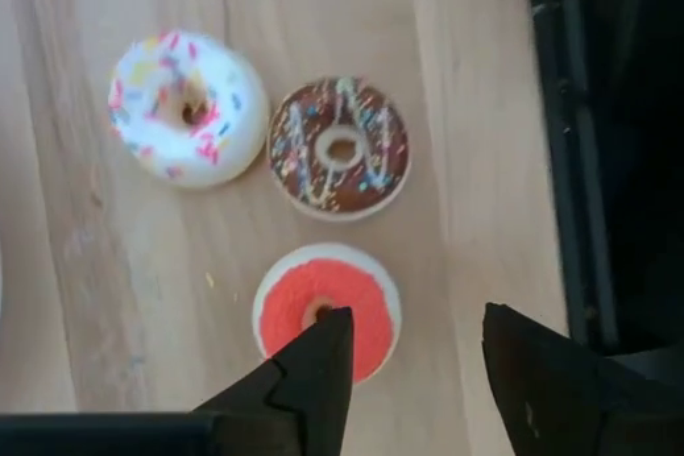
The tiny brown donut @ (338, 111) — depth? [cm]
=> around 14.2 cm
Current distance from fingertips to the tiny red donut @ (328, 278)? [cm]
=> around 3.9 cm
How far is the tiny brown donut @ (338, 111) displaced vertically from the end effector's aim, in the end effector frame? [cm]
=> up by 4.7 cm
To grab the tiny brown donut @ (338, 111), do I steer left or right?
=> left
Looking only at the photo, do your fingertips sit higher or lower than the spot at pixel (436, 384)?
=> higher
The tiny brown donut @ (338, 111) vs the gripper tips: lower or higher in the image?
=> higher
